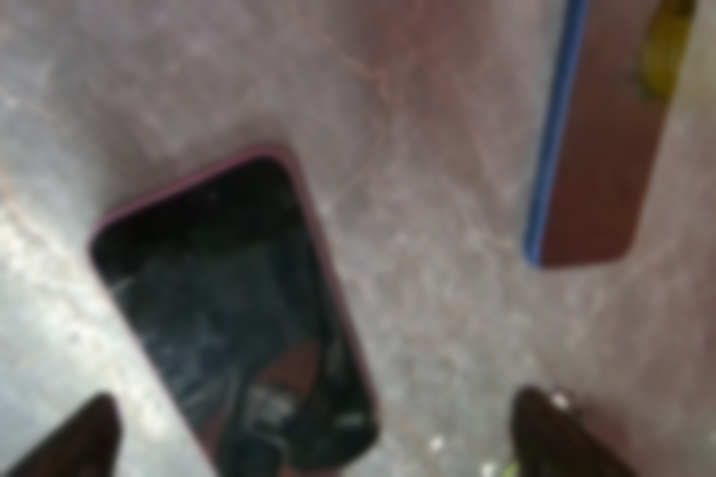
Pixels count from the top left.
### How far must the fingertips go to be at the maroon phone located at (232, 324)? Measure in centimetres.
6.5 cm

